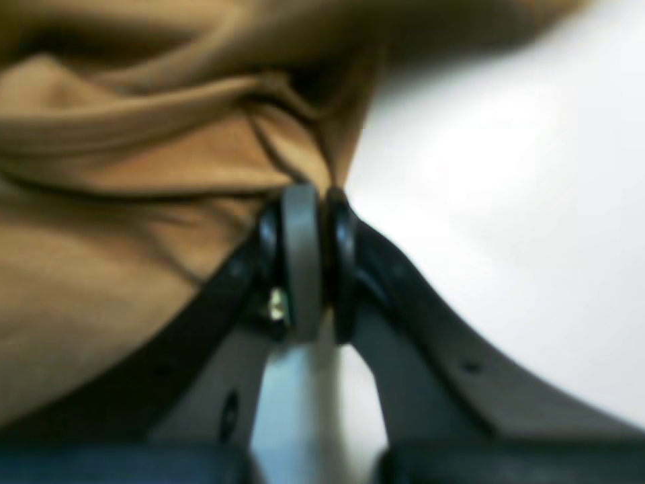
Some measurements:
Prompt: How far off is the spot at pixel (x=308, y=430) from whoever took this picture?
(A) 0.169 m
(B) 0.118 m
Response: B

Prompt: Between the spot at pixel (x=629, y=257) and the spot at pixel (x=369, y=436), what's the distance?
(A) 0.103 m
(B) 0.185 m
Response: A

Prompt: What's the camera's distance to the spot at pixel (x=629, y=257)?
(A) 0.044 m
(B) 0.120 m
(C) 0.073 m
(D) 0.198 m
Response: B

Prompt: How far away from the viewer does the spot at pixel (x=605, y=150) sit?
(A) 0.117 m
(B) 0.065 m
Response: A

